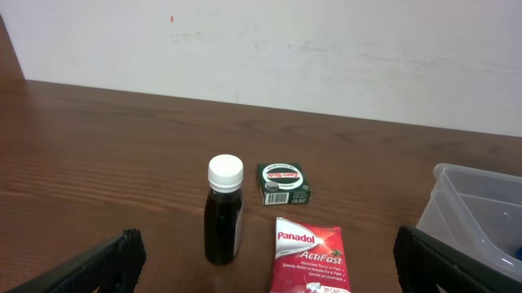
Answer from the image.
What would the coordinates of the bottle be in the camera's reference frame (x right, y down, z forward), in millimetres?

(-34, 52, 229)

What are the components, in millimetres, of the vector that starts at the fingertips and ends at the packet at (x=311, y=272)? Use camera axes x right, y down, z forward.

(44, 77, 138)

